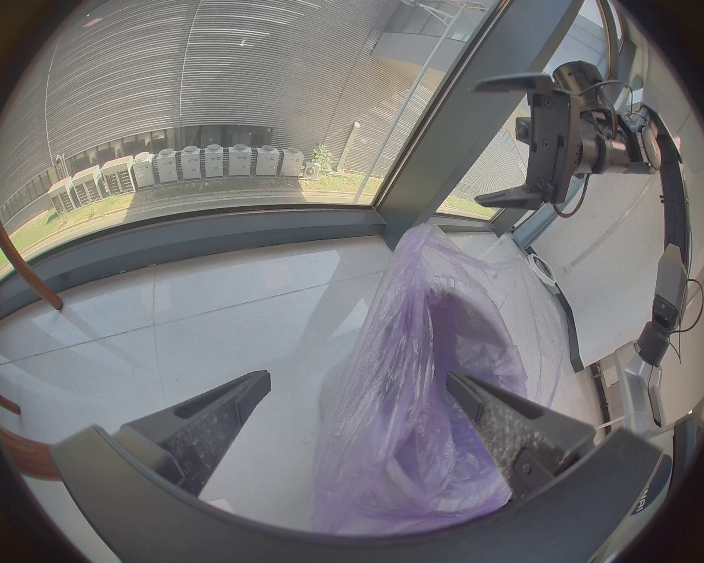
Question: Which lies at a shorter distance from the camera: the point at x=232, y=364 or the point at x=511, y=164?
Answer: the point at x=232, y=364

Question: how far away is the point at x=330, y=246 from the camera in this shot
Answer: roughly 475 mm

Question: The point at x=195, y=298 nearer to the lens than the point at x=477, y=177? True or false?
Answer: true

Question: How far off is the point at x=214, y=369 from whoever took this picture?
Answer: roughly 231 mm

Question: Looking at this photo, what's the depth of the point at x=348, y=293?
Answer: roughly 412 mm

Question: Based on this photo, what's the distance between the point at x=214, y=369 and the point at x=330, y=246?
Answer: roughly 363 mm

